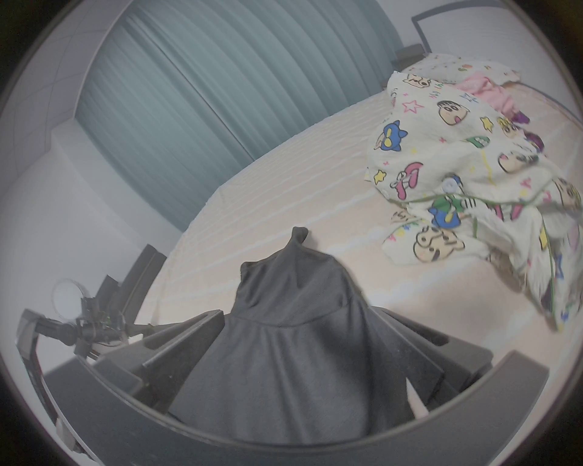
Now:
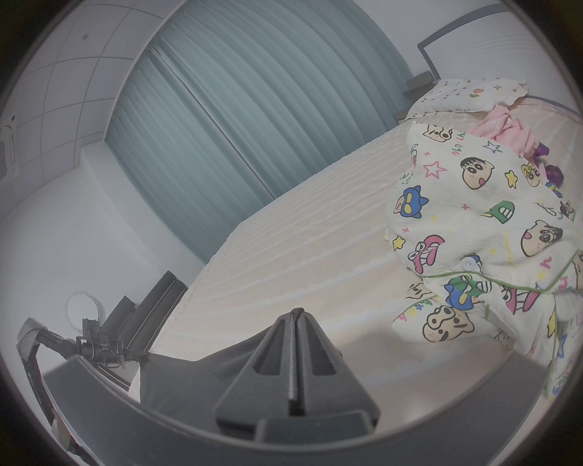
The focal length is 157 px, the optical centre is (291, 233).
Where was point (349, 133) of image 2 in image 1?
[332, 96]
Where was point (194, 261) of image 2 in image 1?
[173, 231]
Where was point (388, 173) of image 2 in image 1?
[370, 129]
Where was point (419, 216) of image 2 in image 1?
[399, 148]
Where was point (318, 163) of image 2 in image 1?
[301, 126]
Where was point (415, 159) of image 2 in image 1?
[394, 100]
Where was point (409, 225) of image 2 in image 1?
[389, 158]
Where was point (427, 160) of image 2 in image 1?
[406, 99]
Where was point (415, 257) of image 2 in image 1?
[397, 184]
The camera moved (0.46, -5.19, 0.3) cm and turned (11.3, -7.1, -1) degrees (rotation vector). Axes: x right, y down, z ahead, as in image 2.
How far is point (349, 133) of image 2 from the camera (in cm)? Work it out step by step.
Same point in image 1: (332, 96)
Lens distortion: too large to triangulate
Depth by eye ≈ 113.3 cm
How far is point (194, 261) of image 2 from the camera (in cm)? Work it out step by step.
Same point in image 1: (173, 231)
Lens distortion: too large to triangulate
Depth by eye ≈ 219.6 cm
